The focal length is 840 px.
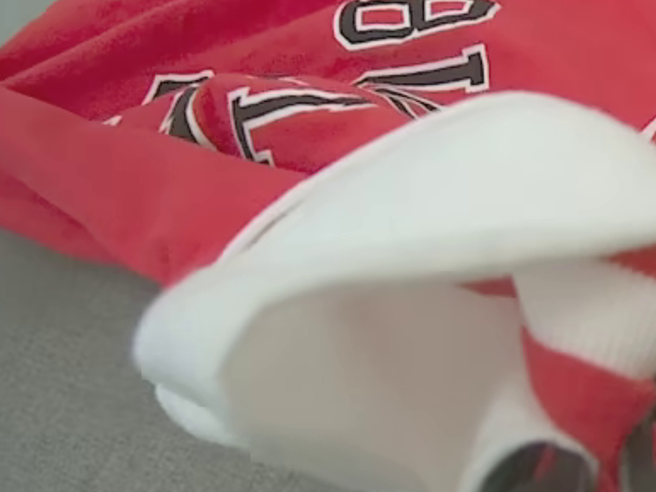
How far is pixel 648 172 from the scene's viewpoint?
0.076m

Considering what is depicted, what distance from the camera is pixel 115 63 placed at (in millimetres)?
338

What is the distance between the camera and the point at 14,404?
301mm

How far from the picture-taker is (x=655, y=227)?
0.243ft

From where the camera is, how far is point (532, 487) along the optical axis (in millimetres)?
76

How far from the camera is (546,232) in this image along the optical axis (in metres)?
0.077

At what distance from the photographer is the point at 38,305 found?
0.324 meters

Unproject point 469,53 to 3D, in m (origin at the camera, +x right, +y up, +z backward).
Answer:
(0.041, 0.058, -0.253)

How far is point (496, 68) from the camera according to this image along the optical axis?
0.247 m

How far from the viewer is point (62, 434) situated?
0.914ft
